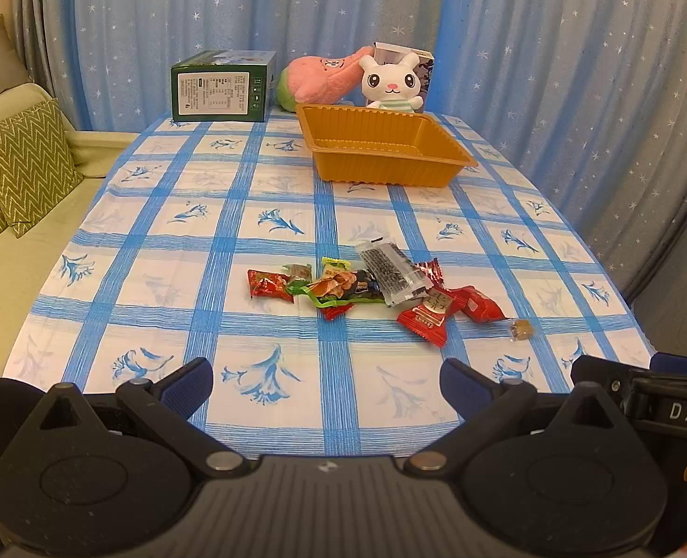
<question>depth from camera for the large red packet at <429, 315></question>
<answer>roughly 32.3 cm</answer>
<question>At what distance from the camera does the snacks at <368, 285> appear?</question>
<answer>roughly 34.6 cm</answer>
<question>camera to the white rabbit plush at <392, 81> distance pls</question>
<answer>roughly 62.4 cm</answer>
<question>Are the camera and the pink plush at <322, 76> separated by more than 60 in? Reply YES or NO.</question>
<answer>NO</answer>
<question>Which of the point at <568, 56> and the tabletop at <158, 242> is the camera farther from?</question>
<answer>the point at <568, 56></answer>
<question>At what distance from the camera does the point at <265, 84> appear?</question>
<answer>roughly 61.2 cm</answer>
